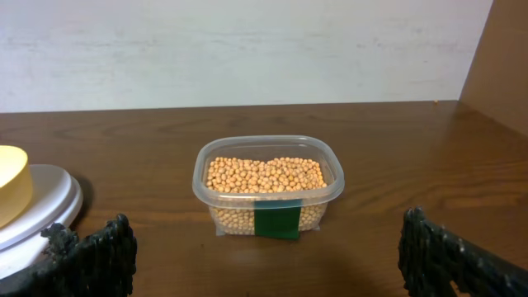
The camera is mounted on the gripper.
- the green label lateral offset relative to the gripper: Right by 0.6 in
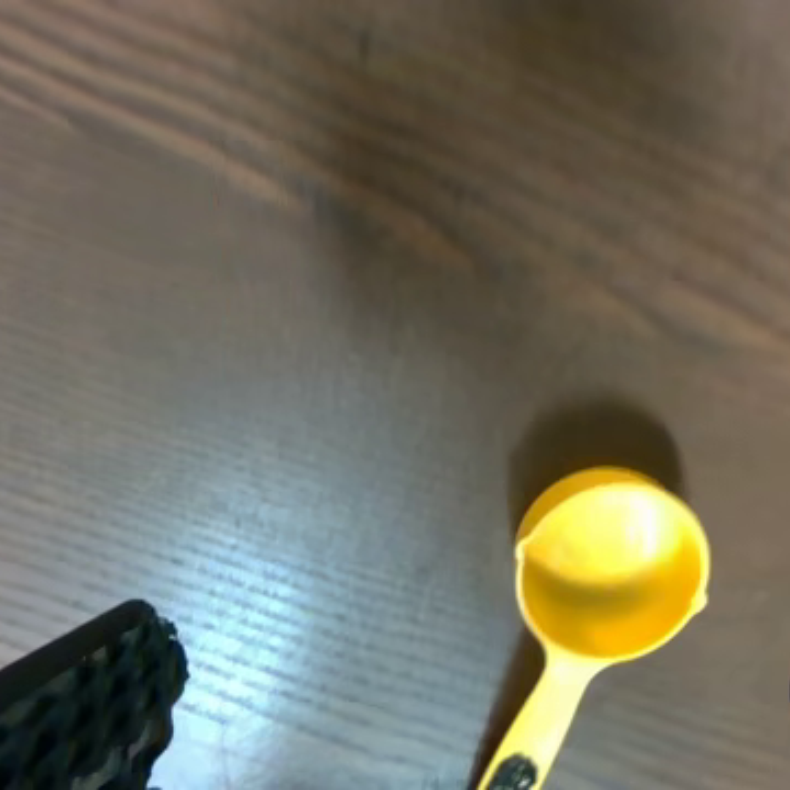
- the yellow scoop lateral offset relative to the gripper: Right by 1.7 in
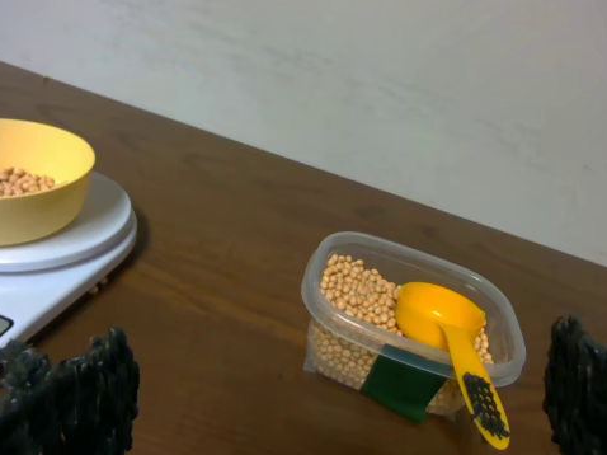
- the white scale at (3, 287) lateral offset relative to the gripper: Left by 8.5 in
